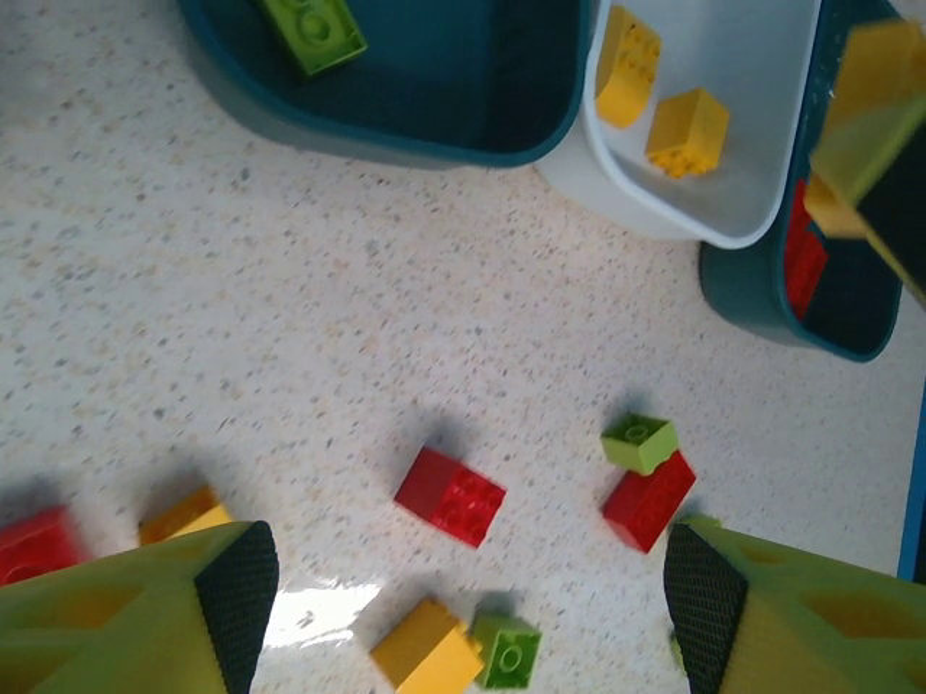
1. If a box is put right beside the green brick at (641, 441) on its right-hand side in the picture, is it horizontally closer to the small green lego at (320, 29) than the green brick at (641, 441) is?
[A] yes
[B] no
B
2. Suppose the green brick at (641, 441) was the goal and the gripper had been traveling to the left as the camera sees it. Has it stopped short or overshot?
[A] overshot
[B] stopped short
A
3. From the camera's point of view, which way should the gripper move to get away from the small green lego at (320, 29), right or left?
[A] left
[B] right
B
